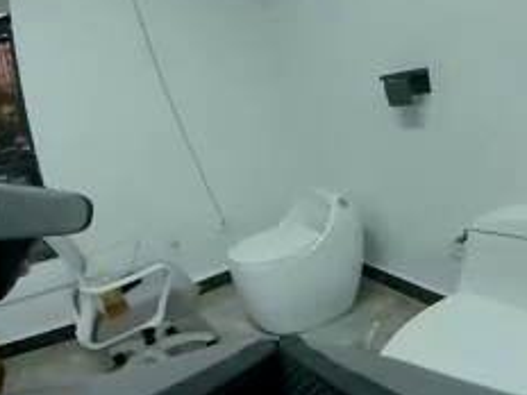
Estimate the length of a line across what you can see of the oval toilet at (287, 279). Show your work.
Actual size ≈ 67.6 cm
Endpoints: (244, 310), (362, 226)
Size in pixels = sqrt((362 - 244)^2 + (310 - 226)^2) = 145 px
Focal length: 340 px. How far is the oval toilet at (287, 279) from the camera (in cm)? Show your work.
Depth = focal length * actual size / size in pixels = 340 * 67.6 / 145 = 158.5 cm
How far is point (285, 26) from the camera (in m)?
2.02
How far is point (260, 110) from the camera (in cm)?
218.1
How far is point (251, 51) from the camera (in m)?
2.14
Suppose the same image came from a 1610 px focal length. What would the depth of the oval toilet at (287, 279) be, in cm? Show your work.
Depth = focal length * actual size / size in pixels = 1610 * 67.6 / 145 = 750.6 cm
